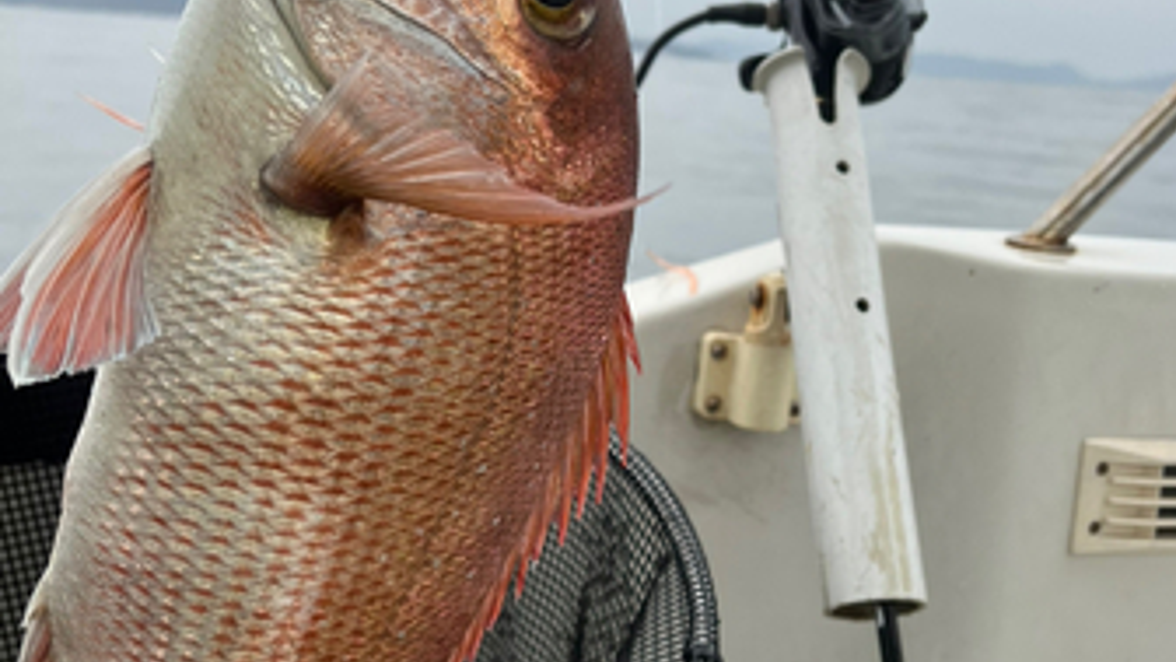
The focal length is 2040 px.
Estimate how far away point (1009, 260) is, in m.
1.20
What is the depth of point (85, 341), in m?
0.52
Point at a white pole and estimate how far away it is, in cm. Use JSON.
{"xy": [841, 341], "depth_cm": 94.5}
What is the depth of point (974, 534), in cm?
122.0
